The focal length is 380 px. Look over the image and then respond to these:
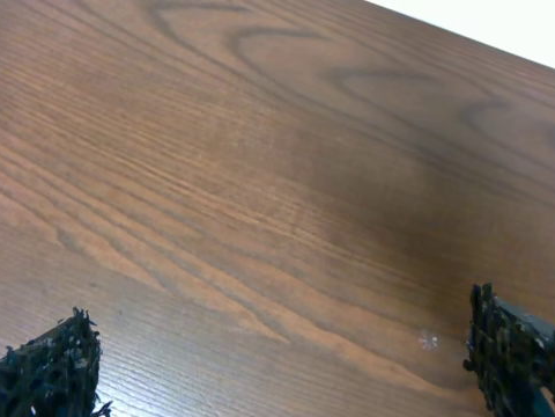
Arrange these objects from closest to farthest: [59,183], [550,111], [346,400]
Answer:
1. [346,400]
2. [59,183]
3. [550,111]

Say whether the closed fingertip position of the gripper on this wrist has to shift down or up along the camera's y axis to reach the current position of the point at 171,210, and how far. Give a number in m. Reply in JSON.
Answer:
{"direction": "up", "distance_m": 0.033}

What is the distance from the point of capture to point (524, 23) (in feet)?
1.177

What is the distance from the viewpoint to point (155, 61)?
14.13 inches

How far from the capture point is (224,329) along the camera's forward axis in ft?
0.965

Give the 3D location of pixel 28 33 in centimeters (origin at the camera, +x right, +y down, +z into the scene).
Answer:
(-24.3, -17.1, 35.8)

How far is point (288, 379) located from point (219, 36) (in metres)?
0.321

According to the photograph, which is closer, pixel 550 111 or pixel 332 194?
pixel 332 194

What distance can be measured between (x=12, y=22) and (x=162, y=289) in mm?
305

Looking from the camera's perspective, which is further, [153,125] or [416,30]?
[416,30]

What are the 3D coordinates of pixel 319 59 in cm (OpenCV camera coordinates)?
(4.2, -14.8, 37.3)

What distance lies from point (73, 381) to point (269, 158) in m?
0.270

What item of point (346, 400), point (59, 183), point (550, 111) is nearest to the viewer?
point (346, 400)

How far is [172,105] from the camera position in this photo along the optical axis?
0.346m

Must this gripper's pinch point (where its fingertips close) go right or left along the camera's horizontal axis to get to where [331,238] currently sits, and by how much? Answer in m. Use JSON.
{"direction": "right", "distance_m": 0.047}

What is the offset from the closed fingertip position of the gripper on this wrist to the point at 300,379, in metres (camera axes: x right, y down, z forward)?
(0.019, 0.097, 0.193)

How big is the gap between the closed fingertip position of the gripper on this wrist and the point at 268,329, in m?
0.211

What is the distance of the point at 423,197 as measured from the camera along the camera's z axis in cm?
33.8

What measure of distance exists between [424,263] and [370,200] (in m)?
0.070

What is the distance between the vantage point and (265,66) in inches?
14.41

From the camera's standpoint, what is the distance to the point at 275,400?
0.283 m

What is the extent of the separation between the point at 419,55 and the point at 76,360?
15.82 inches

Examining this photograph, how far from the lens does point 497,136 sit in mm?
362

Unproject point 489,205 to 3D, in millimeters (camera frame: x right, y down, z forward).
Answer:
(192, -3, 341)

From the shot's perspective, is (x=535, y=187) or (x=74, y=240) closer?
(x=74, y=240)

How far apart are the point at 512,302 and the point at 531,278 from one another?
1.14 inches

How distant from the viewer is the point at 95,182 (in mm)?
320
